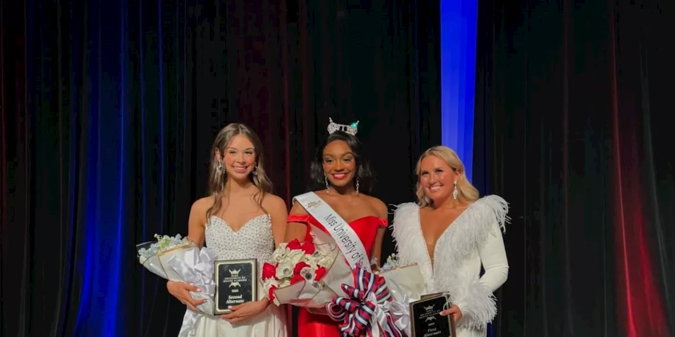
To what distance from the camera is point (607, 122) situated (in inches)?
134

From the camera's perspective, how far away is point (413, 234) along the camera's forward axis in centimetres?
246

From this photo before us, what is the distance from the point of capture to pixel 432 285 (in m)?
2.32

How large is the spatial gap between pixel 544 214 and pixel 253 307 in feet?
6.30

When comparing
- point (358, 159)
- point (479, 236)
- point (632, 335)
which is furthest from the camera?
point (632, 335)

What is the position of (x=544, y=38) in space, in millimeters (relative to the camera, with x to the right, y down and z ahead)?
(1232, -777, 3504)

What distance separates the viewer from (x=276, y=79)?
3533 millimetres

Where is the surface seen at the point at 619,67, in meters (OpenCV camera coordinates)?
(1.62, -0.58, 3.38)

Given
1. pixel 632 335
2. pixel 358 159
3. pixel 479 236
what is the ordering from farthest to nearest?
pixel 632 335
pixel 358 159
pixel 479 236

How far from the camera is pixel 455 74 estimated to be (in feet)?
12.2

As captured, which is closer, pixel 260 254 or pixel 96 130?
pixel 260 254

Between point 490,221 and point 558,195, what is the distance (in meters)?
1.27

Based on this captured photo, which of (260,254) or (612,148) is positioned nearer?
(260,254)

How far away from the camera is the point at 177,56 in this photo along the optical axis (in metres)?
3.58

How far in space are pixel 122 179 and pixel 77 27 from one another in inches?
40.6

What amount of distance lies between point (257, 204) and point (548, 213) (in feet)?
5.82

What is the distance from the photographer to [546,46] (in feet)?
11.5

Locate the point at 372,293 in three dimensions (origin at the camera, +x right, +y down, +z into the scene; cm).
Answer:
(13, 45, 214)

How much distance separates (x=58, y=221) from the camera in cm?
372

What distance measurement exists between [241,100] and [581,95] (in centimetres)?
200

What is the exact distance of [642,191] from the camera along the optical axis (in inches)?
131

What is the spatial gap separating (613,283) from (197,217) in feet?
7.66

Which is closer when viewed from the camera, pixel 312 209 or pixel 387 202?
pixel 312 209
